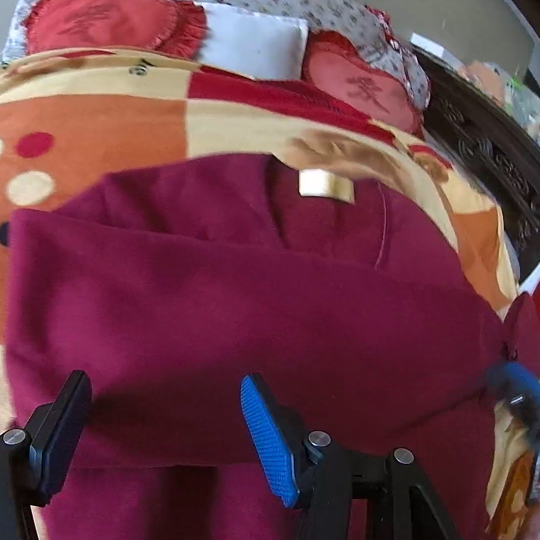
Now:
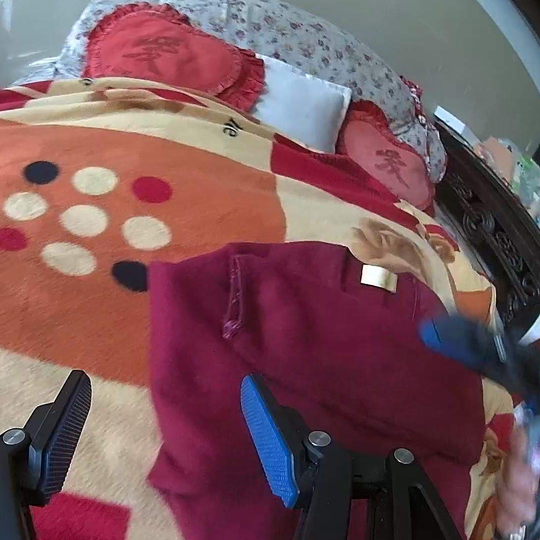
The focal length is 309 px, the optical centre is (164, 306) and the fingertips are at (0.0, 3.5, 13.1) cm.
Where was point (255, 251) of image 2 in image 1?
[139, 177]
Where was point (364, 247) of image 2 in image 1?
[303, 155]
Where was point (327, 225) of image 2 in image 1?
[250, 138]
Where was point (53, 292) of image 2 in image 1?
out of view
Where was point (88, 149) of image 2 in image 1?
out of view
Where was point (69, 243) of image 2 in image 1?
out of view
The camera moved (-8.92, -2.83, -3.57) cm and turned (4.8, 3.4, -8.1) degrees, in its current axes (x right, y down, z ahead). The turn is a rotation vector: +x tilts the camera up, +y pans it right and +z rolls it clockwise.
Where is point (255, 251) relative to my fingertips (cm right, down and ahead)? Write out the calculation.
Same point in image 1: (139, 177)
Lens distortion: small
Corrected for the turn = (139, 177) rotated by (-4.8, -3.4, 8.1) degrees = (138, 202)
Disparity in x = 138 - 255 = -117 px
Pixels from centre = 138 - 164 = -26 px
Depth = (focal length · move right - pixels from centre · move ahead) / disparity = (309 · (-8.92) - (-26) · (-3.57)) / (-117) = (-2756.28 - 92.82) / (-117) = -2849.1 / (-117) = 24.4 cm
Right of the camera ≈ 7.5 cm
Down from the camera ≈ -4.5 cm
Offset = (right, down, depth) - fingertips = (7.5, -4.5, 24.4) - (0.0, 3.5, 13.1) = (7.5, -8.0, 11.3) cm
Between the fingers? no
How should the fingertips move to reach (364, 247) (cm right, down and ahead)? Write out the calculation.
Same point in image 1: (303, 155)
Lens distortion: too large to triangulate
Estimated depth ≈ 26.6 cm
Right of the camera ≈ 20.6 cm
Down from the camera ≈ -6.0 cm
Offset = (right, down, depth) - fingertips = (20.6, -6.0, 26.6) - (0.0, 3.5, 13.1) = (20.6, -9.5, 13.5) cm
Between the fingers? no
